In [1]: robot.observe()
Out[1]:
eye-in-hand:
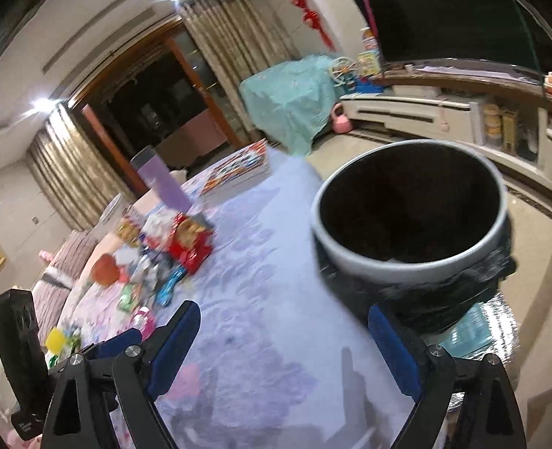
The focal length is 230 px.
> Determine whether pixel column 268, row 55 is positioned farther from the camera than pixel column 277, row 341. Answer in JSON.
{"result": true}
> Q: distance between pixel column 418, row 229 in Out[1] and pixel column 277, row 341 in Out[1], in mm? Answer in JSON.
{"result_mm": 239}
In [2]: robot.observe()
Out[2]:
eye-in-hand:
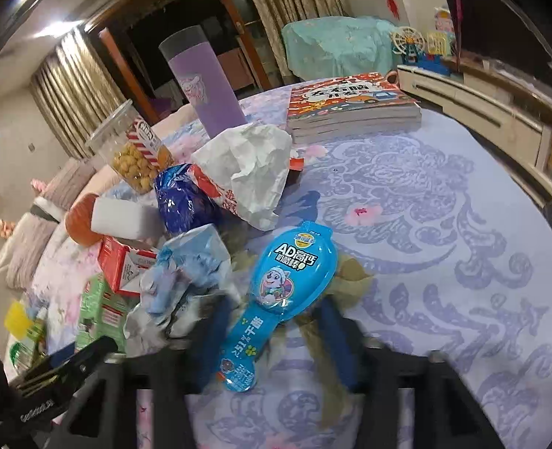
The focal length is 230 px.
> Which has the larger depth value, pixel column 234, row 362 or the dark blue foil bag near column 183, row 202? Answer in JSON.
{"result": "dark blue foil bag near column 183, row 202"}
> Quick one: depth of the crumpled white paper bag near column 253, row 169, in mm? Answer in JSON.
{"result_mm": 130}
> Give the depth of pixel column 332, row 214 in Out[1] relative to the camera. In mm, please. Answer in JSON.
{"result_mm": 253}
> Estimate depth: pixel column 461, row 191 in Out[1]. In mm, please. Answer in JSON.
{"result_mm": 198}
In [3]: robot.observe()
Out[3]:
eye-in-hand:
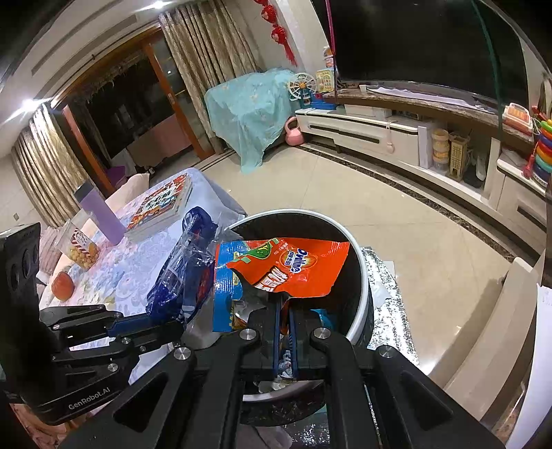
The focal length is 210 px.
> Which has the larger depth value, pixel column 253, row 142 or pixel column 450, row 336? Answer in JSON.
{"result": "pixel column 253, row 142"}
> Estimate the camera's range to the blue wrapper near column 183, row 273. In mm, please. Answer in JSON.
{"result_mm": 136}
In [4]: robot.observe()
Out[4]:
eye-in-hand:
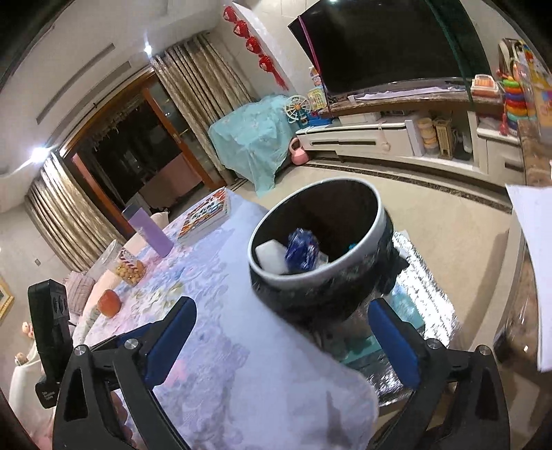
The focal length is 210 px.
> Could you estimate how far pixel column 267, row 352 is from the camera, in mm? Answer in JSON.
{"result_mm": 198}
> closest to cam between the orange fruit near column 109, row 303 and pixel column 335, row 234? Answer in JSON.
{"result": "pixel column 335, row 234"}
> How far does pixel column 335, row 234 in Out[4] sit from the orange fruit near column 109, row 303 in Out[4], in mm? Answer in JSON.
{"result_mm": 683}
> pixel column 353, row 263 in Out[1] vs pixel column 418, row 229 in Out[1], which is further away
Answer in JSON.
{"result": "pixel column 418, row 229 in Out[1]"}
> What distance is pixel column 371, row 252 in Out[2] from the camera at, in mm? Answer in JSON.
{"result_mm": 124}
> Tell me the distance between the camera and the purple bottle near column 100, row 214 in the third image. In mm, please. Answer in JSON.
{"result_mm": 398}
